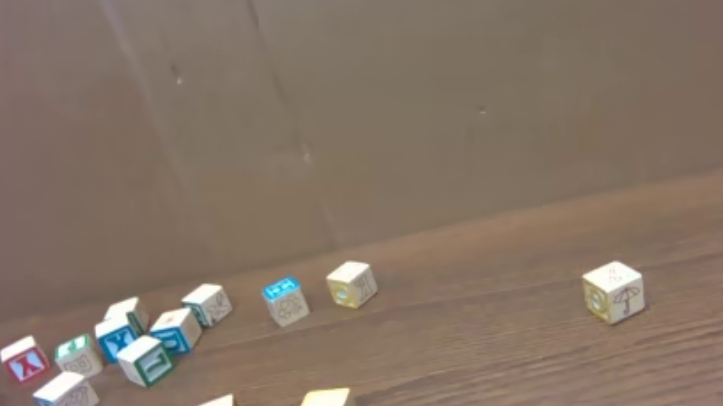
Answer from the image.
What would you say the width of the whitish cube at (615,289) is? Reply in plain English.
I'd say 1.7 inches.
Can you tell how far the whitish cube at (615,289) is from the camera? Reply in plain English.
It's about 15.8 inches away.
